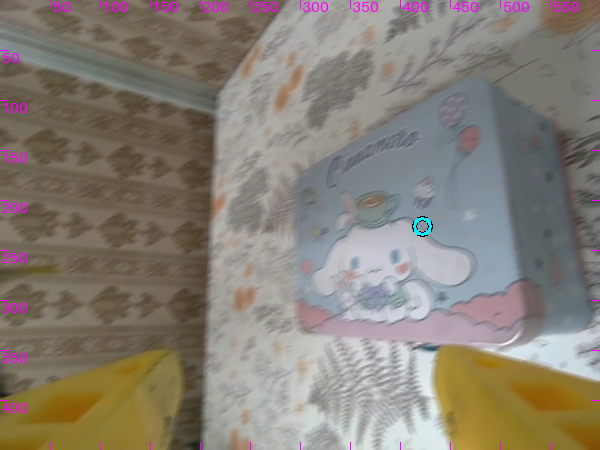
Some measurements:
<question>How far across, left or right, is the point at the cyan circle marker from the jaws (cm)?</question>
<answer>About 6.3 cm right, I think.</answer>
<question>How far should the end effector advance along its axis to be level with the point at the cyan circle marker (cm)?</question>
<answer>The point at the cyan circle marker is 10.4 cm ahead.</answer>
